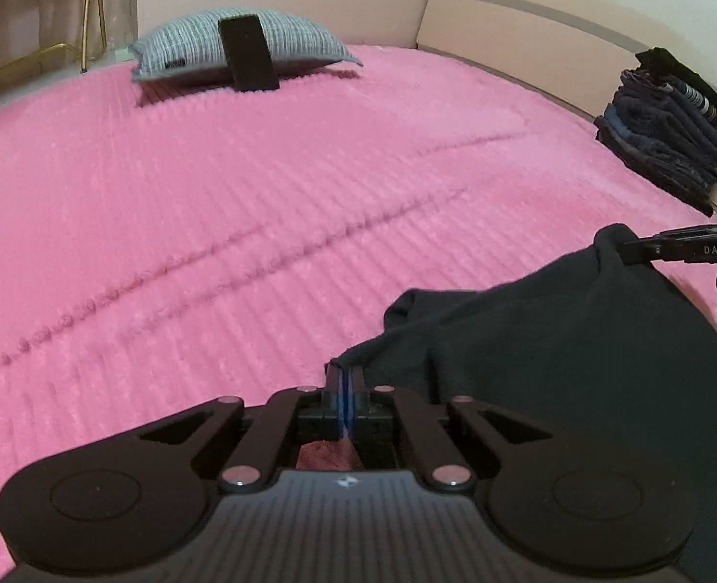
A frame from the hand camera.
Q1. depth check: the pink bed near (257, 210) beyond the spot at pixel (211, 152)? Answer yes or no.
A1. no

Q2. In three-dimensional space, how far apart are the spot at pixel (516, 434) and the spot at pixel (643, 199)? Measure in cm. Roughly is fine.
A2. About 64 centimeters.

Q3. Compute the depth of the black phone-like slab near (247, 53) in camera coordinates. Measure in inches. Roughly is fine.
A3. The camera is 20 inches from the black phone-like slab near (247, 53).

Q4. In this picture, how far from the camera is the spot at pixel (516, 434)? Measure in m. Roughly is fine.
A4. 0.08 meters or so.

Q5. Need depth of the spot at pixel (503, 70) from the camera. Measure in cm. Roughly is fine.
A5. It's about 112 centimeters away.

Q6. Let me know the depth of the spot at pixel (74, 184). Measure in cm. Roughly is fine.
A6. About 29 centimeters.

